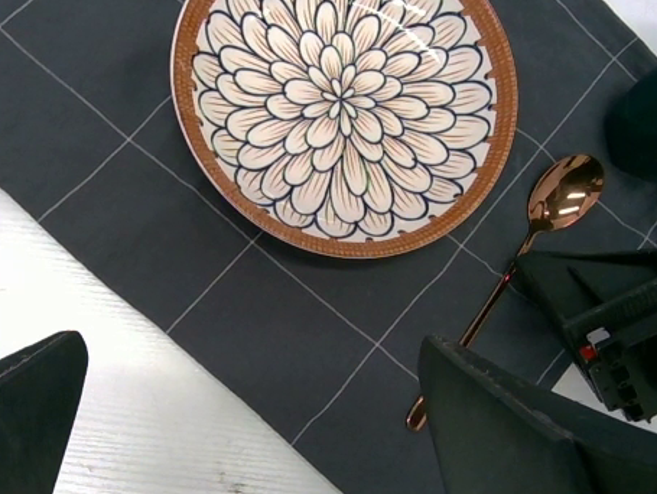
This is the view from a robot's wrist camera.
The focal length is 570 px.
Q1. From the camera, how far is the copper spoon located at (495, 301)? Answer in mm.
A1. 368 millimeters

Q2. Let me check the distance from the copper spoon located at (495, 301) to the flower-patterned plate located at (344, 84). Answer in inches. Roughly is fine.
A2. 7 inches

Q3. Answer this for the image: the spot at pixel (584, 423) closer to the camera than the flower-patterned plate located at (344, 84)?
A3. yes

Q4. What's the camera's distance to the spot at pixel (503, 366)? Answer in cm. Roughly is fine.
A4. 36 centimeters

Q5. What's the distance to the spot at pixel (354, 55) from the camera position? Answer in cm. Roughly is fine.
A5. 36 centimeters

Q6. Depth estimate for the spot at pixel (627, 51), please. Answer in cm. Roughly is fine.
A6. 42 centimeters

